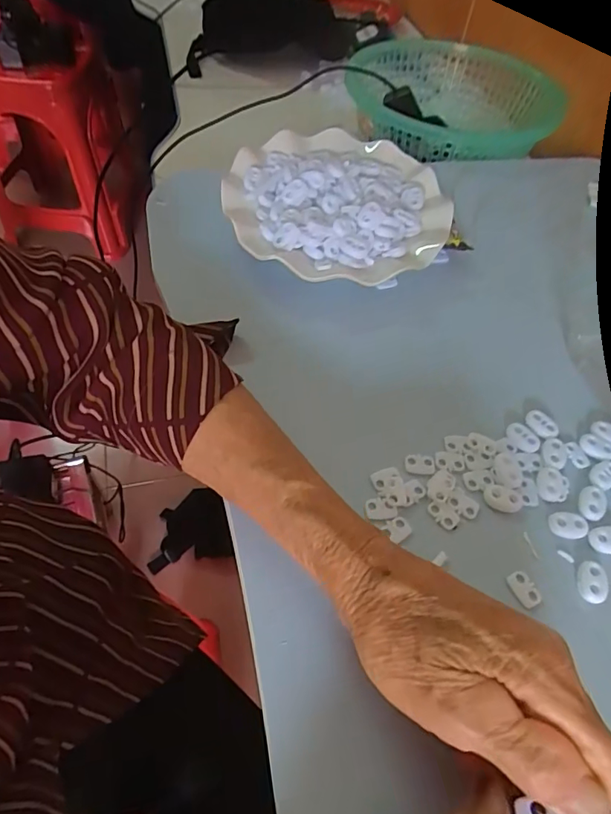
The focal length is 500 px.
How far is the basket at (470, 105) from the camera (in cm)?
55.8
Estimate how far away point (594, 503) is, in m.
0.294
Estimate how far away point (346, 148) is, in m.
0.386
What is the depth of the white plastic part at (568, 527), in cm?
28.8
